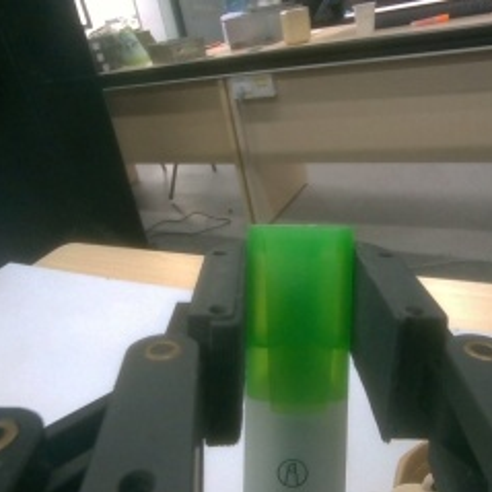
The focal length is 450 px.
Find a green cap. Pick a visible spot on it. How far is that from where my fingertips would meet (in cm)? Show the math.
Where the fingertips would meet: at (293, 281), depth ~ 11.2 cm
Green cap: at (299, 256), depth ~ 9.2 cm
Ahead = object depth - fingertip depth = 9.2 - 11.2 = -2.0 cm
Right of the fingertips ~ 0.0 cm
Down from the fingertips ~ -0.7 cm
Total distance = sqrt(ahead**2 + right**2 + down**2) = sqrt((-2.0)**2 + 0.0**2 + (-0.7)**2) = 2.1 cm
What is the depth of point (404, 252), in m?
1.639
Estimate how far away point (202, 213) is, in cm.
219.9
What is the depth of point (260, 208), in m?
1.891
